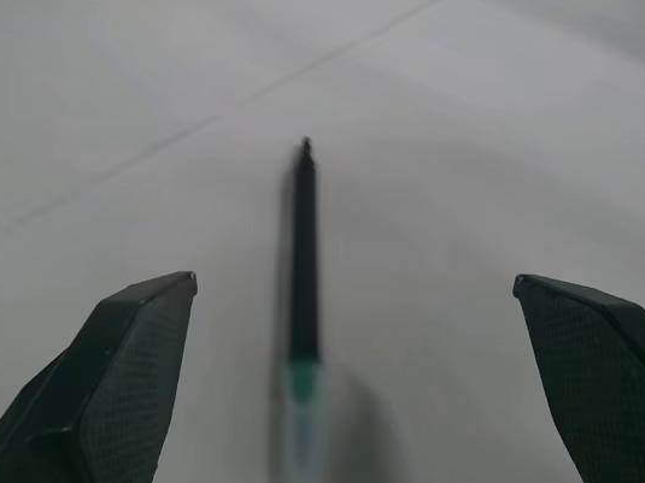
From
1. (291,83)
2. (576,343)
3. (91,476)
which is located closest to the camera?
(91,476)

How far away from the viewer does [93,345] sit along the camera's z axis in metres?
0.065

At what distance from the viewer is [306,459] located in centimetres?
11.4

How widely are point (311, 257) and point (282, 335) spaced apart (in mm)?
29

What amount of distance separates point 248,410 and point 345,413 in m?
0.025

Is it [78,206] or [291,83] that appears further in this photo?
[291,83]

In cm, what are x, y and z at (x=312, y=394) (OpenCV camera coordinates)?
(-0.3, 4.0, 12.4)

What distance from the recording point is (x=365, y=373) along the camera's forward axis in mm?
127

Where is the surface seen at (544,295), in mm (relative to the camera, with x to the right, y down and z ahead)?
(42, 10, 90)

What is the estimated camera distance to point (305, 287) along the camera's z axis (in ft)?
0.475

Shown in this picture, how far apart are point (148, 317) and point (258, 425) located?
5.6 cm

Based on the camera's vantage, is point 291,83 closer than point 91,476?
No

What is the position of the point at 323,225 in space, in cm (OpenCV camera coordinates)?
(0.0, -0.5, 16.2)

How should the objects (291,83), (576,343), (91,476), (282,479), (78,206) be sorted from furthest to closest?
(291,83) → (78,206) → (282,479) → (576,343) → (91,476)

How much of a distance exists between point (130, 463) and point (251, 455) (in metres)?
0.052

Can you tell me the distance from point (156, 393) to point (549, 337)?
7.1 centimetres

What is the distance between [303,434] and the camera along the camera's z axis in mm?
118

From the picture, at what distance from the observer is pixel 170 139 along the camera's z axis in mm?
195

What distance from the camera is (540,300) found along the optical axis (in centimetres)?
9.2

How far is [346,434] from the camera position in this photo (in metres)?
0.118

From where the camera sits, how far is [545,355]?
0.297 ft

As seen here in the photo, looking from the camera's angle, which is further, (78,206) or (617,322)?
(78,206)

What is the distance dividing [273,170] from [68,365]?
0.128 meters
